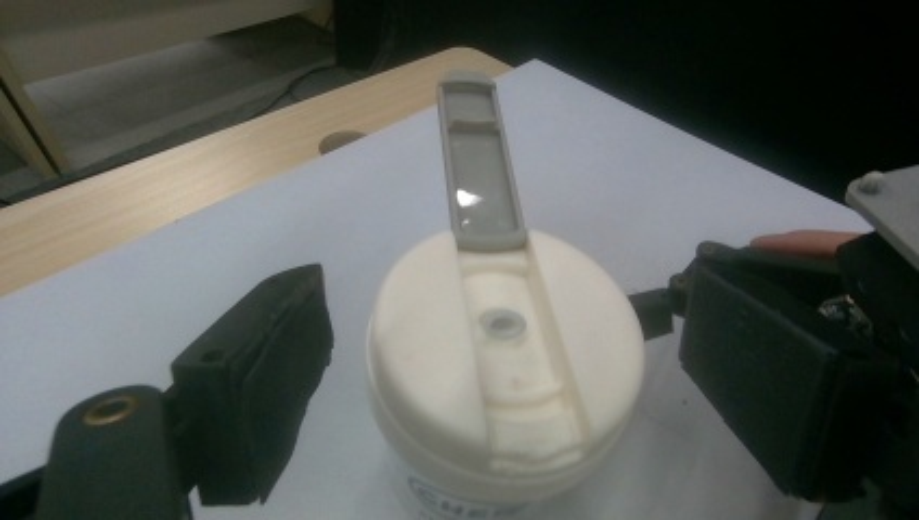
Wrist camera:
**I'm wondering whether the grey bar-shaped handle is less wide than 0.06 metres. Answer yes or no.**
yes

**how far is the white lid located at <506, 349> from the grey bar-shaped handle located at <488, 232> in real life
Give it in m.**
Straight line: 0.045 metres.

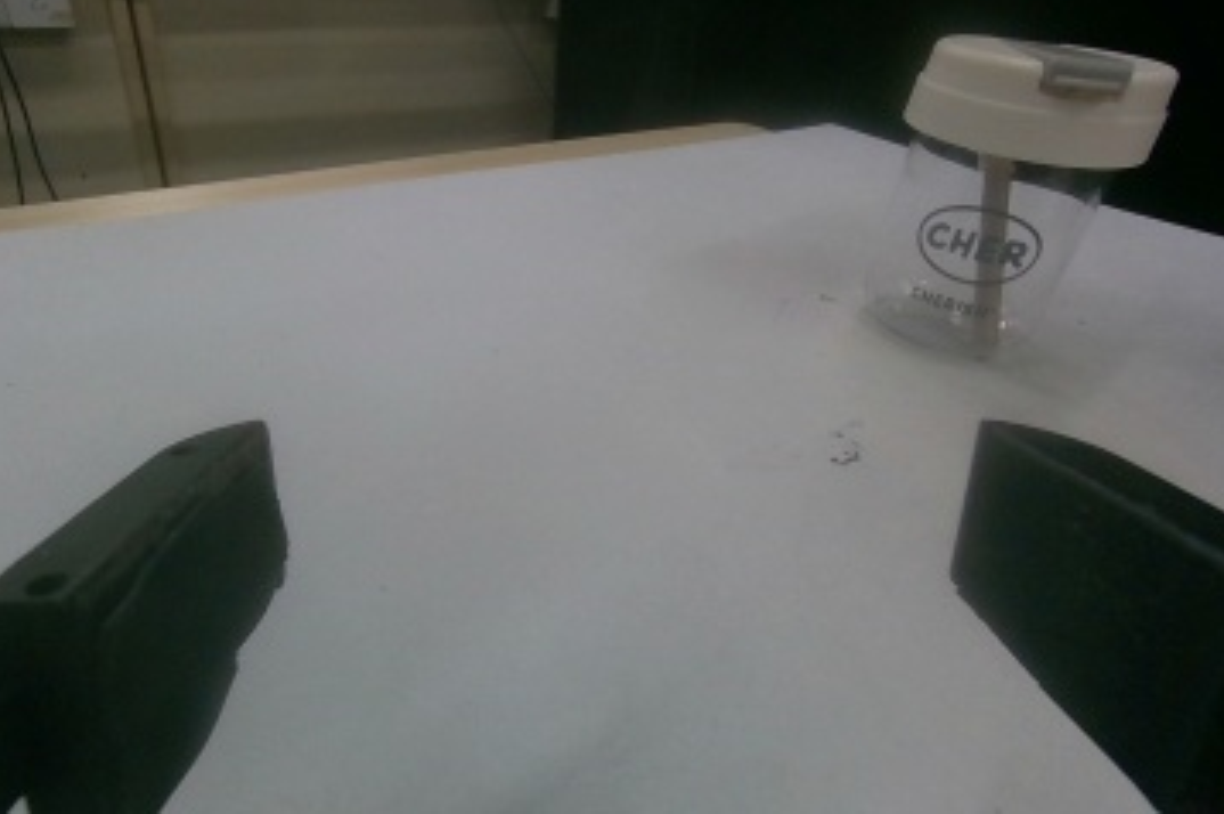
**I'm wondering whether the white lid is less wide than 0.051 metres. Answer yes or no.**
yes

